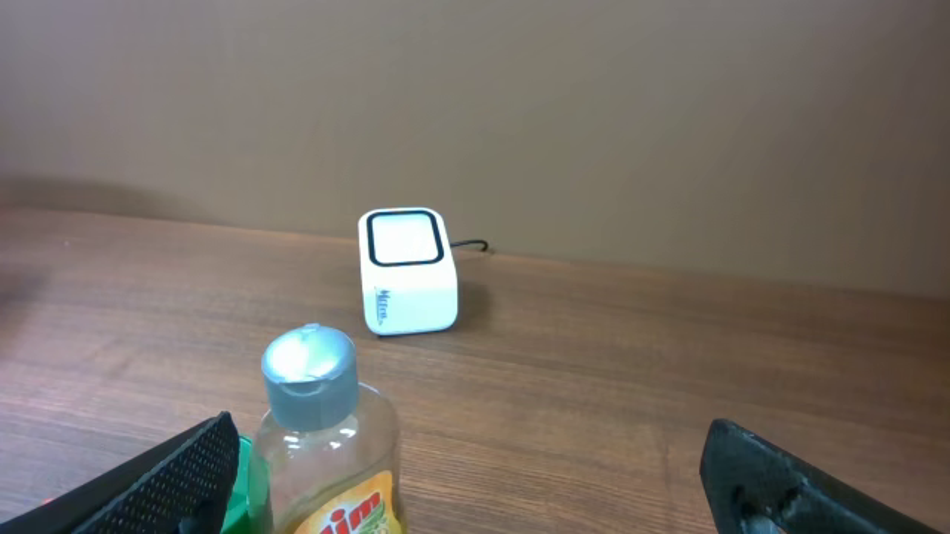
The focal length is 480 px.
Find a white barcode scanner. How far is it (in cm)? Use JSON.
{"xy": [407, 264], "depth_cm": 46.7}
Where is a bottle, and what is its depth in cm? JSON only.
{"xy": [324, 453], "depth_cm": 16.9}
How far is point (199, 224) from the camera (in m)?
0.722
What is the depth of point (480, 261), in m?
0.628
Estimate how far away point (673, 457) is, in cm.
33.6
